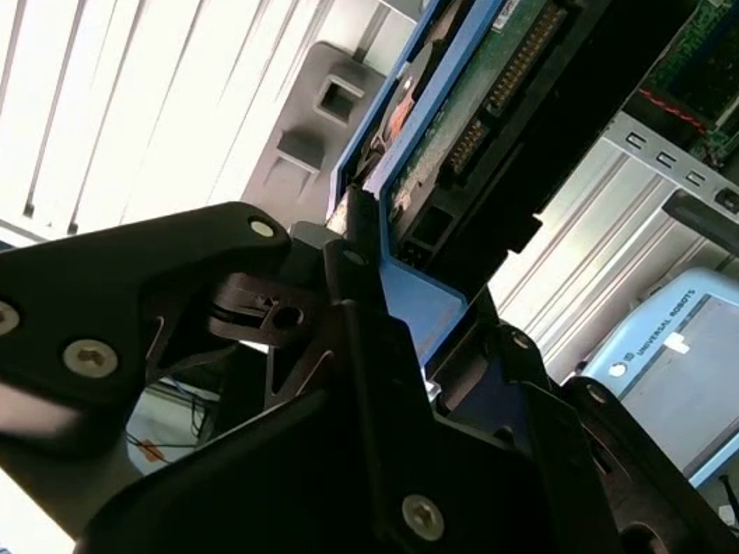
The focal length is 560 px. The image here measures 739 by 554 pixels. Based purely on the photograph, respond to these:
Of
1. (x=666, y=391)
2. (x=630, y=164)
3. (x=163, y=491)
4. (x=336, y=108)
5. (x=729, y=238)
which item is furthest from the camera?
(x=666, y=391)

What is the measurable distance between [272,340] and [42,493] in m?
0.052

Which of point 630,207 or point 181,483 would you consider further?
point 630,207

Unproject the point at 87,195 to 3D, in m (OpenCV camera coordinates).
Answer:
(-0.253, -0.073, 0.494)

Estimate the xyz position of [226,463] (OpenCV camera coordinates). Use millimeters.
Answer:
(-18, 23, 67)

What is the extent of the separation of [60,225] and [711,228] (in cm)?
53.0

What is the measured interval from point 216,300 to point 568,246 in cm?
47.1

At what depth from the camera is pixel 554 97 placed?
11.5cm

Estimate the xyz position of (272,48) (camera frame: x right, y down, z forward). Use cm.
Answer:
(-7.6, -17.8, 43.3)

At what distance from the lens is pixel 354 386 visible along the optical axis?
80 mm

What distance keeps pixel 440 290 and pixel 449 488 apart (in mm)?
65

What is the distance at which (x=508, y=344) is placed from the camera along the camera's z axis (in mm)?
124

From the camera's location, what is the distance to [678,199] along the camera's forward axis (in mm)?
354

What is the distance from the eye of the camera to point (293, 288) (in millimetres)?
107

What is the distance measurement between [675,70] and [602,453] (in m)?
0.408

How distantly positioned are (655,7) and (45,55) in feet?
1.537

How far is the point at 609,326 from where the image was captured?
56.7 centimetres

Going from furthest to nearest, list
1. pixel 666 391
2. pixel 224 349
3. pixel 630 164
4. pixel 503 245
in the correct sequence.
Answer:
pixel 666 391 > pixel 630 164 > pixel 503 245 > pixel 224 349

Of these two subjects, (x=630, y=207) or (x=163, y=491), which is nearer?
(x=163, y=491)

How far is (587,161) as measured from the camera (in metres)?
0.480

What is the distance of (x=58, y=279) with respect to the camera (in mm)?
77

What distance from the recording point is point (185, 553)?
0.182ft
